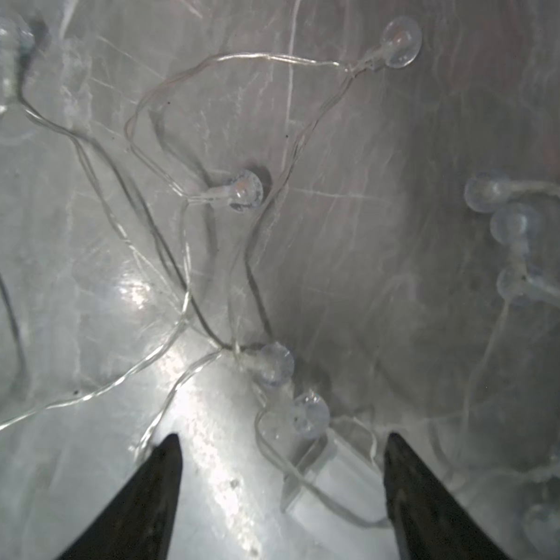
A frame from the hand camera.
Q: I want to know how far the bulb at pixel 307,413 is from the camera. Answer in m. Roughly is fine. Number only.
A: 0.14
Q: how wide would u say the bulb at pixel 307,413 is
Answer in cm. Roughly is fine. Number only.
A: 2
